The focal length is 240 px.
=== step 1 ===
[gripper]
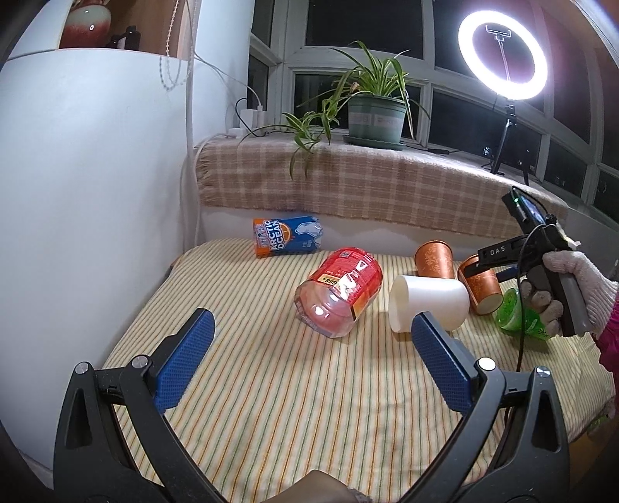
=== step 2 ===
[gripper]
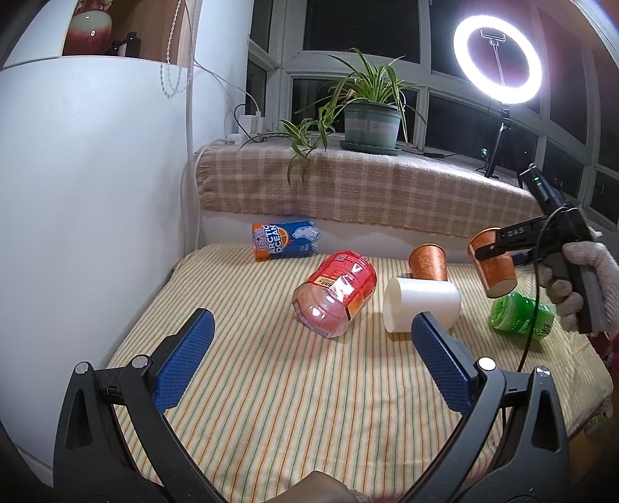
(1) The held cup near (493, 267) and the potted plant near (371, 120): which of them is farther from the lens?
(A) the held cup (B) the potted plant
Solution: B
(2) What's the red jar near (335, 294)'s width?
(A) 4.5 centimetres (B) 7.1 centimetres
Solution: B
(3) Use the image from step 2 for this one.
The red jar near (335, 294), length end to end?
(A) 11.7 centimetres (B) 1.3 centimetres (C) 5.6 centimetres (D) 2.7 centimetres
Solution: A
